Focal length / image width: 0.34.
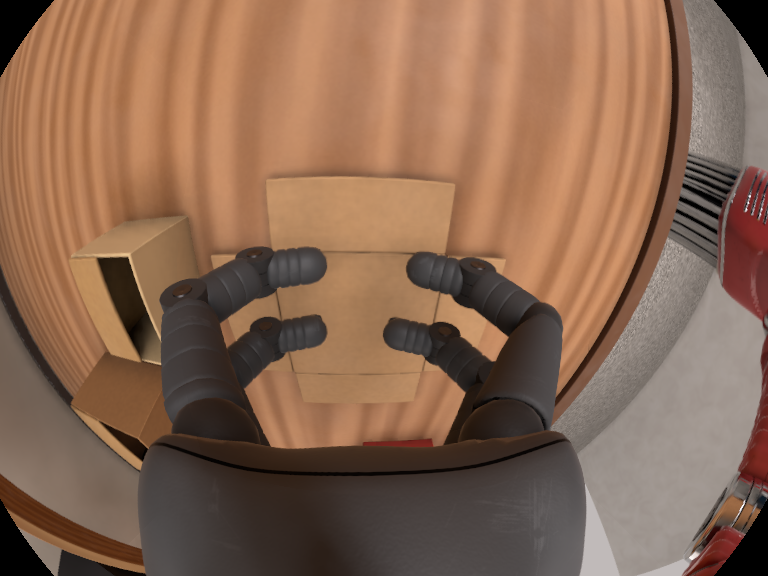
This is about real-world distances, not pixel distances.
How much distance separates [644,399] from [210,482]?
203.80 inches

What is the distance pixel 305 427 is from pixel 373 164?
10.95 inches

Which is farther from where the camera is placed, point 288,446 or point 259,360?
point 288,446

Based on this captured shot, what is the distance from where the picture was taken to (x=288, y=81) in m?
0.10

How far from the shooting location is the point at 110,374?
0.559ft

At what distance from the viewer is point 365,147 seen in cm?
13.0

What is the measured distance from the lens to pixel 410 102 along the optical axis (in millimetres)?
118

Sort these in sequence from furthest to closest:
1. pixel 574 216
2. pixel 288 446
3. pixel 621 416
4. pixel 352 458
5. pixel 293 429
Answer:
pixel 621 416
pixel 288 446
pixel 293 429
pixel 574 216
pixel 352 458

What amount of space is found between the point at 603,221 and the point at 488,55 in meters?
0.16

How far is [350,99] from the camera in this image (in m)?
0.12

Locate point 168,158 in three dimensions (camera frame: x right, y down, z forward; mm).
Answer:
(-137, -82, 114)

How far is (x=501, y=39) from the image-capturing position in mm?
95

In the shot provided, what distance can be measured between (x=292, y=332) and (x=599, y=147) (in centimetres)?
23.8

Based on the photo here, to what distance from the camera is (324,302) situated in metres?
0.17

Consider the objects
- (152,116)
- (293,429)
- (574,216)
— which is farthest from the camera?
(293,429)

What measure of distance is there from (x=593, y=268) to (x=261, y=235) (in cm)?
26.7

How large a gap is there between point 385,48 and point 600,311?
0.30 meters

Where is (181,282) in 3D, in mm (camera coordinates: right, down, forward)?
(-69, -2, 71)

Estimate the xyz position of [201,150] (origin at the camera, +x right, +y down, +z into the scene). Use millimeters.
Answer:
(-109, -82, 117)

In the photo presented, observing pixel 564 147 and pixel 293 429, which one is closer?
pixel 564 147

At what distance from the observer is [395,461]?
32mm

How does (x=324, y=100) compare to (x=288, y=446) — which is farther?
(x=288, y=446)

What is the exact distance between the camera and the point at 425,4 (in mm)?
84
